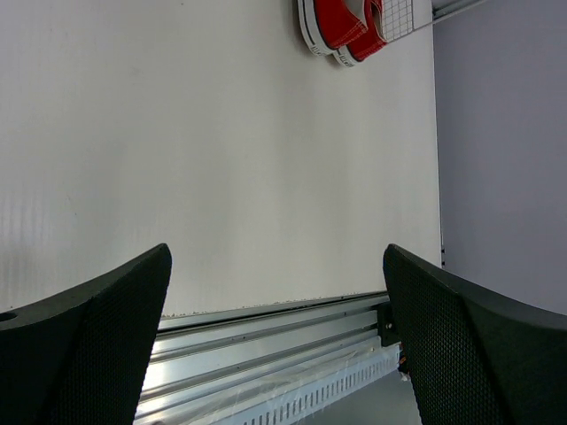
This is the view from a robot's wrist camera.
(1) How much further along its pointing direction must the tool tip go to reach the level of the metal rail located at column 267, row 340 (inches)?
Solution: 2.4
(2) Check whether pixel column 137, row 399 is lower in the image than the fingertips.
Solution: yes
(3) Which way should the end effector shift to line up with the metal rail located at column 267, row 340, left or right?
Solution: left
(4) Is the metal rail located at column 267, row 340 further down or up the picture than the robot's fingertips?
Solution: down
